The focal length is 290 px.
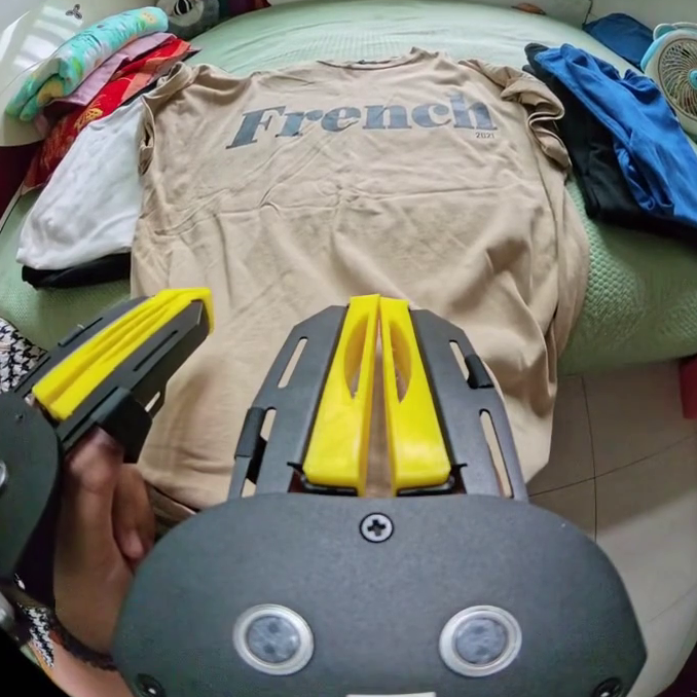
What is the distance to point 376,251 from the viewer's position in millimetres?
237

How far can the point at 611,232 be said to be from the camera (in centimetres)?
19.8

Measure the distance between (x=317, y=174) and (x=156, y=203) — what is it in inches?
7.83

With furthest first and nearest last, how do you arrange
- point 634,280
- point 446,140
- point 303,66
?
point 303,66 → point 446,140 → point 634,280

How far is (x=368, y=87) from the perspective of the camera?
319 mm

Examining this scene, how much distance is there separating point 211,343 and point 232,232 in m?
0.12

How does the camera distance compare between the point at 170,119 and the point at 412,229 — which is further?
the point at 170,119

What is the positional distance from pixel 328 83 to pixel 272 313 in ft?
1.30

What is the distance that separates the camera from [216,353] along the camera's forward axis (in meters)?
0.23

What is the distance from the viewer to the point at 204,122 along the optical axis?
1.030ft

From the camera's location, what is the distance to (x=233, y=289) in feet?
0.83

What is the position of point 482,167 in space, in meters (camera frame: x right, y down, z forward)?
(0.145, -0.198, 0.249)

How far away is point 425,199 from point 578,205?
17.6cm

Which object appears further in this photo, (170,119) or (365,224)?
(170,119)

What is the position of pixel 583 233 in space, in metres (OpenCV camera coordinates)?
(0.221, -0.103, 0.196)

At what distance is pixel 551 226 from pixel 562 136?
155 millimetres

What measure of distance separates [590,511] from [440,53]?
3.552 feet

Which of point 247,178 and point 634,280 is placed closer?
point 634,280

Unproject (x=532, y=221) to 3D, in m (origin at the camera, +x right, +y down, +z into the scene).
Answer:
(0.169, -0.115, 0.212)

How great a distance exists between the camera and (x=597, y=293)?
203mm

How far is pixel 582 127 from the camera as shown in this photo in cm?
19.3

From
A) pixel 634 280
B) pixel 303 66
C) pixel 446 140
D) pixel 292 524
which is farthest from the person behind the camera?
pixel 303 66

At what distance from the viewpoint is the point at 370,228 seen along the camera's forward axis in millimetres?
244
